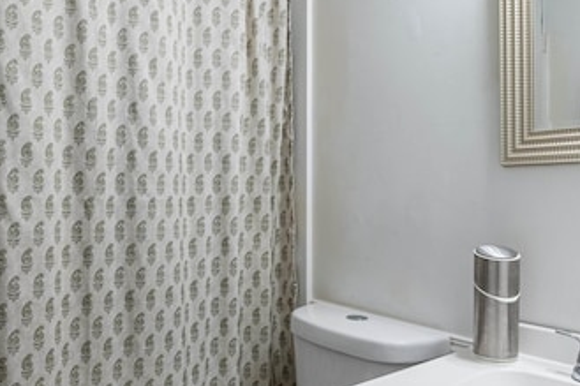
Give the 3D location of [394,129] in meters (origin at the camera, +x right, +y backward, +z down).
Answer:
(0.28, -1.45, -0.17)

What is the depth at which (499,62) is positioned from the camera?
3.93 ft

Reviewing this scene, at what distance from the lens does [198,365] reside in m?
1.57

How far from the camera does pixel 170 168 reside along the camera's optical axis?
1.46 metres

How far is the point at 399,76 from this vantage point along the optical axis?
1431 millimetres

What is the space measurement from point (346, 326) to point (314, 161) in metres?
0.57

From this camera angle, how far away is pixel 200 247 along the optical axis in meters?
1.58

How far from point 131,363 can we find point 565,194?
3.66 feet

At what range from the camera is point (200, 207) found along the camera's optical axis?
157 cm

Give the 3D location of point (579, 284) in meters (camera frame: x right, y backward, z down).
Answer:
(0.58, -1.09, 0.18)

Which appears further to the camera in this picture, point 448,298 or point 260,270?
point 260,270

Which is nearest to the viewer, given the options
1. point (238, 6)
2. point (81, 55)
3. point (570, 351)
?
point (570, 351)

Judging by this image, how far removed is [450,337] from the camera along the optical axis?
4.24ft

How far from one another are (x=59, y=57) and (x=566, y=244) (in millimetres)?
1208

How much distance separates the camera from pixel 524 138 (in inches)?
45.6

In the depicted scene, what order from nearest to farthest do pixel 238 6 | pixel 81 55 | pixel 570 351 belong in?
pixel 570 351 → pixel 81 55 → pixel 238 6

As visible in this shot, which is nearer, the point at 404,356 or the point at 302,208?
the point at 404,356

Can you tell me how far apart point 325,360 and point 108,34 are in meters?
1.00

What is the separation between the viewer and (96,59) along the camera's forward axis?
131 centimetres

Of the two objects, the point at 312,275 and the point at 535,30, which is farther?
the point at 312,275

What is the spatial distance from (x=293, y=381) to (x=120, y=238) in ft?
2.48

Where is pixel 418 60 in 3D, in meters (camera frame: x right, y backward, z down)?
(0.34, -1.38, -0.35)

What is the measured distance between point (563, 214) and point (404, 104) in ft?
1.60
